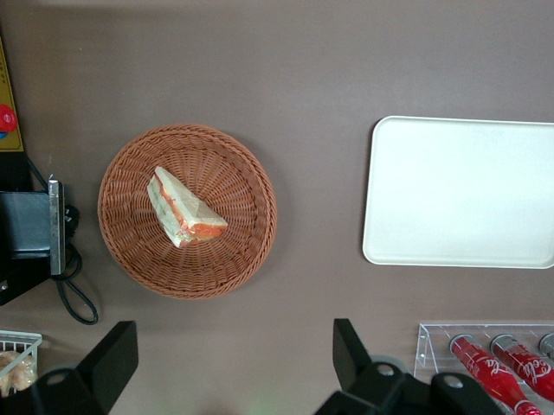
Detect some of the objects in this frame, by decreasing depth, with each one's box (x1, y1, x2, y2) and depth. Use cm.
1. clear plastic bin: [414, 324, 554, 415]; 66.9 cm
2. white plastic basket: [0, 330, 42, 377]; 63.0 cm
3. white rectangular tray: [363, 116, 554, 268]; 60.0 cm
4. red soda bottle: [491, 335, 554, 402]; 57.8 cm
5. round wicker basket: [98, 124, 277, 299]; 57.0 cm
6. red soda bottle: [450, 335, 541, 415]; 55.7 cm
7. wrapped sandwich: [147, 167, 228, 247]; 48.1 cm

